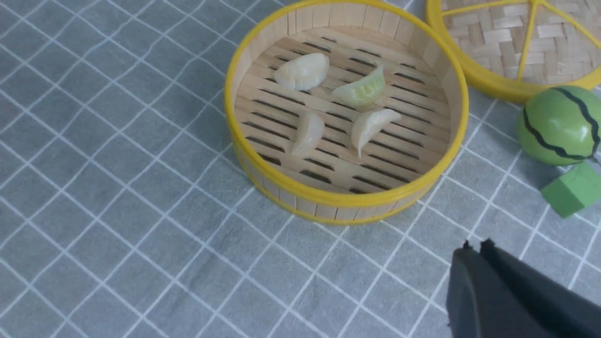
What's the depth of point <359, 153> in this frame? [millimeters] About 396 millimeters from the camera.
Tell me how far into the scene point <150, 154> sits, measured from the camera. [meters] That's 0.423 meters.
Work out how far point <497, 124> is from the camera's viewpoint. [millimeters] 447 millimeters from the camera.
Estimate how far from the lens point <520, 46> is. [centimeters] Point <520, 46> sits about 45.1 centimeters away.
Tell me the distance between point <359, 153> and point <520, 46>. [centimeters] 21.7 centimeters
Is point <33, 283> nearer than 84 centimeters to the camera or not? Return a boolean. true
